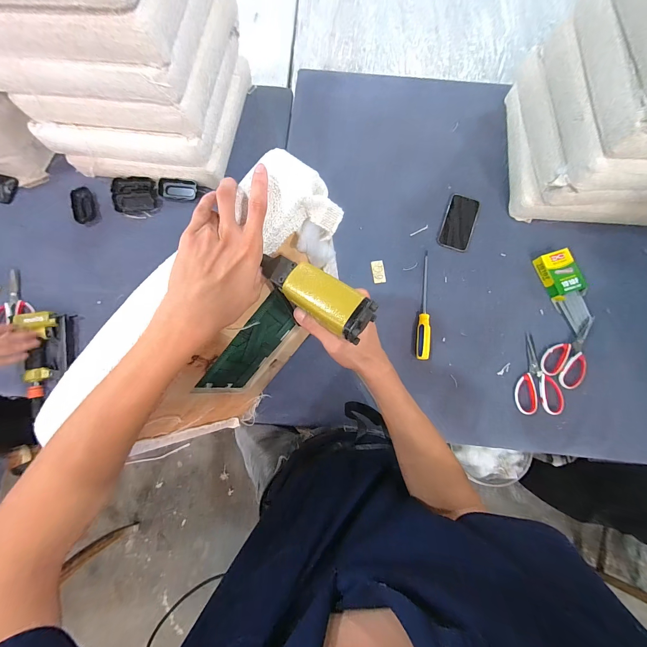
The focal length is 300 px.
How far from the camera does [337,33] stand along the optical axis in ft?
4.035

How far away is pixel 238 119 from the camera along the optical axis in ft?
3.016

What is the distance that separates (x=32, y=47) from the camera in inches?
22.84

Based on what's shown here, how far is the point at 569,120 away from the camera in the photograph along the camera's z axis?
2.260 ft

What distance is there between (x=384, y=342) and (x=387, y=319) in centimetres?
6.2

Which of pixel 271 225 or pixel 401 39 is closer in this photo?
pixel 271 225

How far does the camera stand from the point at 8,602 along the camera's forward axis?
0.691 ft

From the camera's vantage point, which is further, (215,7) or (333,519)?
(215,7)

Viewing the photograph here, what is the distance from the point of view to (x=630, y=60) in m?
0.556

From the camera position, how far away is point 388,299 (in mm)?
789

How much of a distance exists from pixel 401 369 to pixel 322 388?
0.694ft

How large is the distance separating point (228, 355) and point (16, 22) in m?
0.733

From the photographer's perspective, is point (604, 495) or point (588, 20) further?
point (604, 495)

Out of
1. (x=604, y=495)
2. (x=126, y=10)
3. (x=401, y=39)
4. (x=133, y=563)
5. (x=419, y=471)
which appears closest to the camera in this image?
(x=419, y=471)

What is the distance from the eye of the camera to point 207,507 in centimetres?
146.9

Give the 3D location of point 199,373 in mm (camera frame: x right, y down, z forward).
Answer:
(-169, 68, 402)

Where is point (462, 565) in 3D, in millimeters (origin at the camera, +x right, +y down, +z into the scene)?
(114, 197, 241)

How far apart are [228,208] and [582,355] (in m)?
0.894

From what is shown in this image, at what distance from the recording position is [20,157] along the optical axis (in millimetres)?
865

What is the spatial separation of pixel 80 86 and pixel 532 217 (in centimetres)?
114.5

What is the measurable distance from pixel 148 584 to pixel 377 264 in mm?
1813

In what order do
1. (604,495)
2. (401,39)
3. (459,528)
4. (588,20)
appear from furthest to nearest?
(401,39) → (604,495) → (588,20) → (459,528)

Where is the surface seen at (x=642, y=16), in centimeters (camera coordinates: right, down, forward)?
(58.5, -56.3, 54.2)
